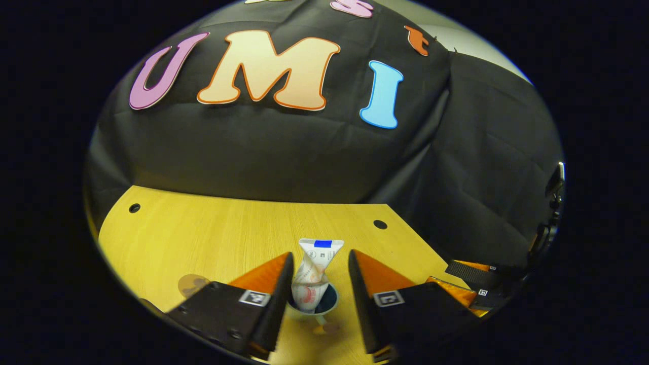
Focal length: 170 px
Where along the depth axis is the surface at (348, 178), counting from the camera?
Looks like 22.6 in.
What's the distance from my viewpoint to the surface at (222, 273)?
I'd say 9.1 in.
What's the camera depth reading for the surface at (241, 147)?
I'd say 15.4 in.
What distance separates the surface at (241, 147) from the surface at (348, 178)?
Estimated: 14.7 in.
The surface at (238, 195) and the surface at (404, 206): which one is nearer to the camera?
The surface at (238, 195) is closest.
